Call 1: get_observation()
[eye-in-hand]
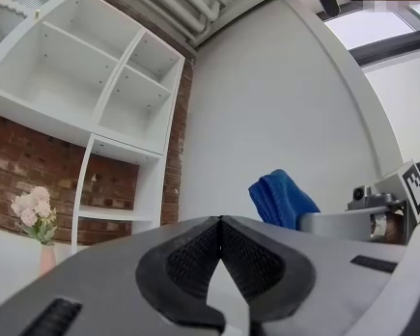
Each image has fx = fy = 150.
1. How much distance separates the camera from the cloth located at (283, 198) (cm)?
12.9
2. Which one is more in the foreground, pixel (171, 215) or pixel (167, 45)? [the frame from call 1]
pixel (167, 45)
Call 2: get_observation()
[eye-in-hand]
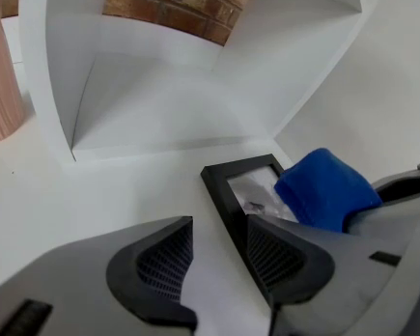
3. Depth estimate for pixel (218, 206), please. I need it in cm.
12.6
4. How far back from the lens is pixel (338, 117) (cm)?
22.2
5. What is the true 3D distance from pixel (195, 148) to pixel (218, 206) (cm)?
6.6
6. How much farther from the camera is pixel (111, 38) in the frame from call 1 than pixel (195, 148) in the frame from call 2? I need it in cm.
38.3
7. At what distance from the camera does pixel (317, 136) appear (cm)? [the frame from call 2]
26.7
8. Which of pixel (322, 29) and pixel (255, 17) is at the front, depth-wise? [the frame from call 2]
pixel (322, 29)
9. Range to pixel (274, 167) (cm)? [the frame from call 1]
62.0
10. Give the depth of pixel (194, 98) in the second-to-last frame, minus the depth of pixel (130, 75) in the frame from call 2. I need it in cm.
97.6
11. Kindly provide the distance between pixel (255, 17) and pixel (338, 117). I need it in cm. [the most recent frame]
26.1
